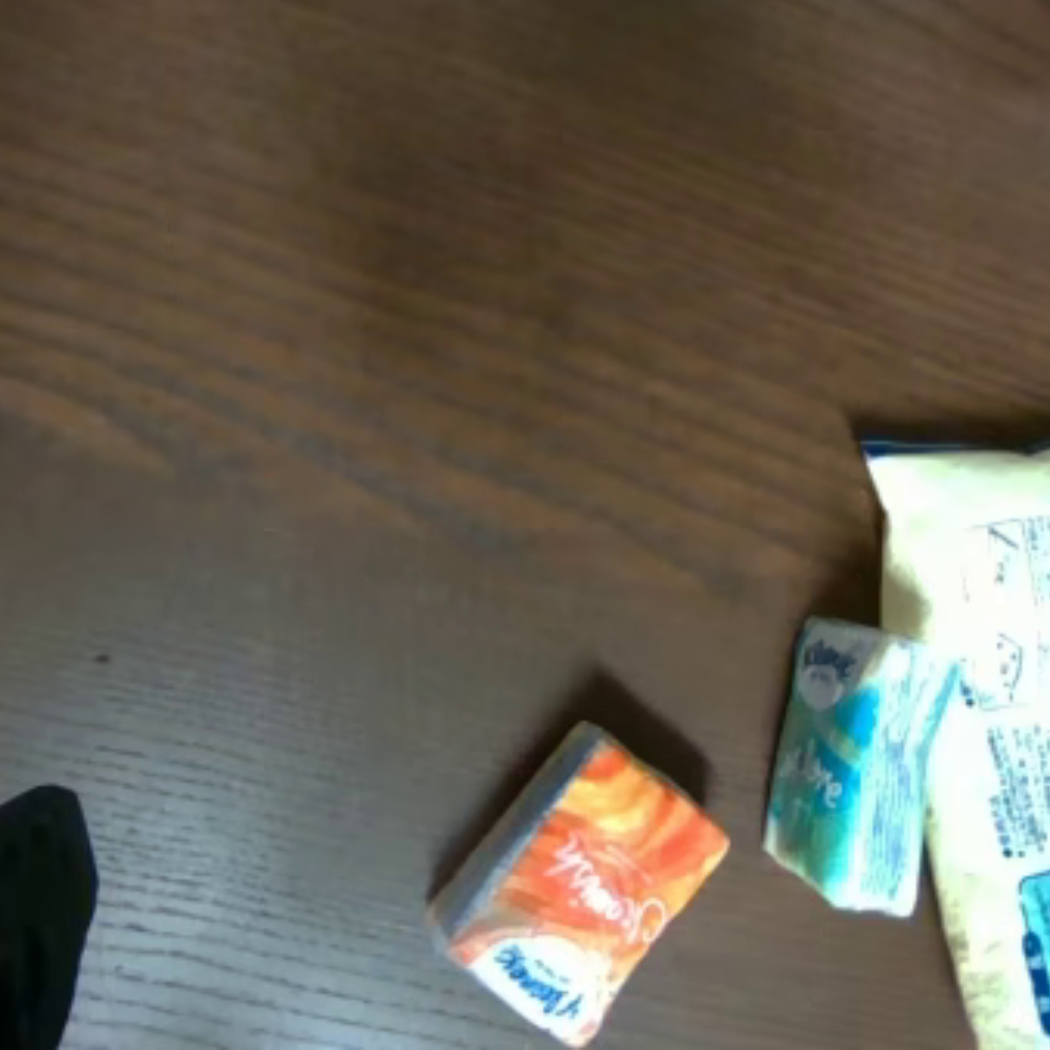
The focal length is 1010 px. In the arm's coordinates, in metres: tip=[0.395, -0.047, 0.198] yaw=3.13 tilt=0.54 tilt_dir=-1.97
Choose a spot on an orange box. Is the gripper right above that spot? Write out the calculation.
Orange box: pixel (601, 852)
Spot straight below the gripper: (409, 633)
Error right in the picture ≈ 0.051 m
Error up in the picture ≈ -0.057 m
Picture right, in the arm's axes = (cos(yaw), sin(yaw)) = (cos(3.13), sin(3.13)) = (-1.000, 0.012)
Picture up, in the arm's axes = (-sin(yaw), cos(yaw)) = (-0.012, -1.000)
Move = error right × picture right + error up × picture up = 0.051 × (-1.000, 0.012) + (-0.057) × (-0.012, -1.000) = (-0.050, 0.058) m
Target = tip + move = (0.395, -0.047) + (-0.050, 0.058) = (0.345, 0.011) m
Distance to move = √((-0.050)² + 0.058²) = 0.077 m
Lined up (within 0.02 m)? 0.077 ≥ 0.02, so no
